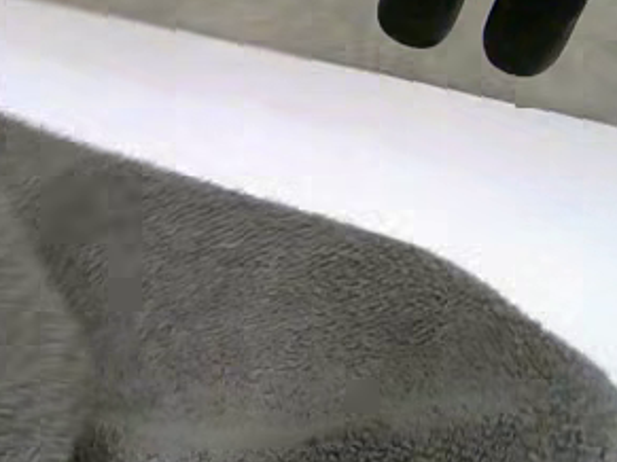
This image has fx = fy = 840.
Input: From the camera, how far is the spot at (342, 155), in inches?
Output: 22 in
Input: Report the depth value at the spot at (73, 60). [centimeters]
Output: 69 cm
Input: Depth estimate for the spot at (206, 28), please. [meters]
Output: 0.80 m
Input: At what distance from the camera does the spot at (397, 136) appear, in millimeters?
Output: 600 mm
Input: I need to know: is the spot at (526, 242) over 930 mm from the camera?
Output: Nope
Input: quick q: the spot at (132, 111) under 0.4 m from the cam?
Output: Nope
